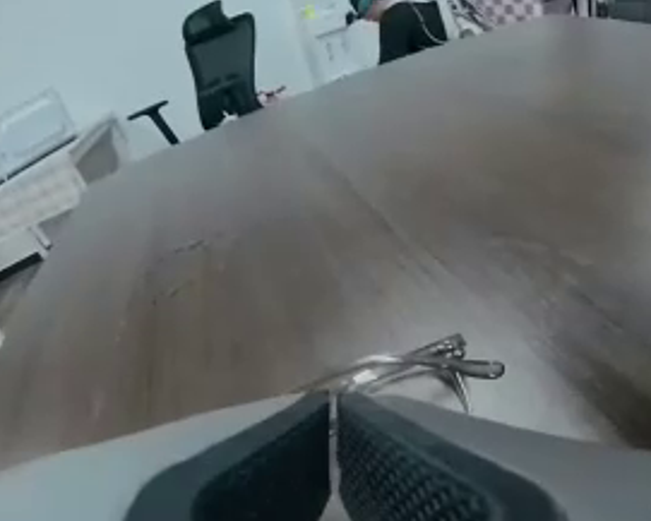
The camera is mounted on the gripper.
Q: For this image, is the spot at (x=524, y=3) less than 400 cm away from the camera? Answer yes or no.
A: Yes.
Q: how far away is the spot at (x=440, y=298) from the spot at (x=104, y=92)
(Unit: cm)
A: 254.5 cm.
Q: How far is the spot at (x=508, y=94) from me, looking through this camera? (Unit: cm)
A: 40.1 cm.
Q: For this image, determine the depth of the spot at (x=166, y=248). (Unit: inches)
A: 13.5 in.
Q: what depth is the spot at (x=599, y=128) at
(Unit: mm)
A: 288 mm.
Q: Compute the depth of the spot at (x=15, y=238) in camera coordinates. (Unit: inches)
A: 88.1 in.
